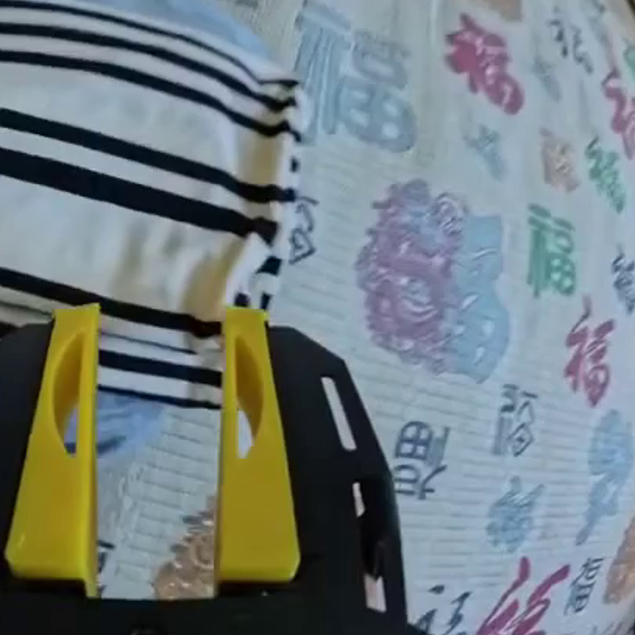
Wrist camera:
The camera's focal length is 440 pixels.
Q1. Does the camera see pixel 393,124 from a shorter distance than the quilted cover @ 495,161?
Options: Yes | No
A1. Yes

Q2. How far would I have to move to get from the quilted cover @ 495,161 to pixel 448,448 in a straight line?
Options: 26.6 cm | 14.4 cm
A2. 26.6 cm

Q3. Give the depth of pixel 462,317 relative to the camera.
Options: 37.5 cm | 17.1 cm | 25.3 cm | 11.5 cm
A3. 37.5 cm

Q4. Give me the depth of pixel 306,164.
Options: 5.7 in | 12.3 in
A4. 12.3 in

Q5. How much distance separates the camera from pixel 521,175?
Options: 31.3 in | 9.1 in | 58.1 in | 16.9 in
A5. 16.9 in

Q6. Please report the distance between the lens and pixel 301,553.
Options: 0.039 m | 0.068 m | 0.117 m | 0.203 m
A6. 0.068 m

